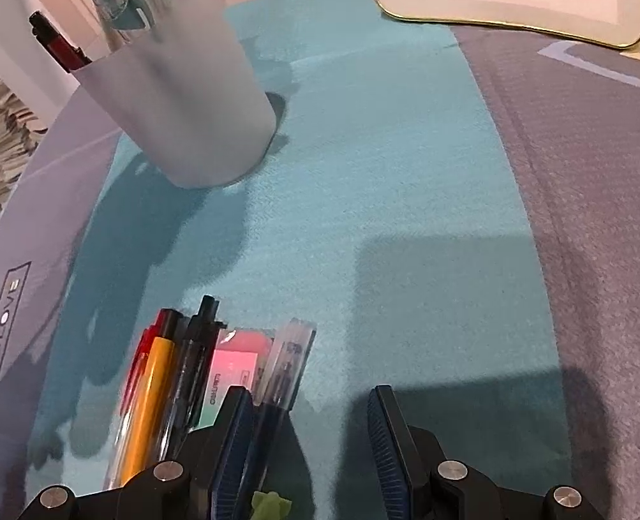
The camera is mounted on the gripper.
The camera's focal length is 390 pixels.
What distance is the frosted pen cup at x=181, y=89 from the camera at, in centimeters? Roughly is fine. Answer in JSON.
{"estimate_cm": 15}

Which of the two, pixel x=471, y=143 or pixel x=10, y=275, is further from the camera? Answer in JSON.
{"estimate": "pixel x=10, y=275"}

Tell me the distance between the camera and pixel x=391, y=164. (Unit: centimeters) Roughly is fine. Answer in JSON.
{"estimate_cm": 17}

Hey, which is nearer the camera, pixel x=96, y=490 or pixel x=312, y=41? Answer in JSON.
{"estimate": "pixel x=96, y=490"}

Tell me the distance between the camera and pixel x=610, y=485. (Unit: centimeters) Roughly is fine. Answer in JSON.
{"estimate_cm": 8}

Measure pixel x=610, y=485 to the frosted pen cup at x=181, y=89, straight line. (Unit: centimeters) Roughly is fine. Answer in JSON.
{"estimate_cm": 22}

Guess how far pixel x=305, y=4 is from the lens. (Unit: centimeters) Roughly is fine. Answer in JSON.
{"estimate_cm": 30}

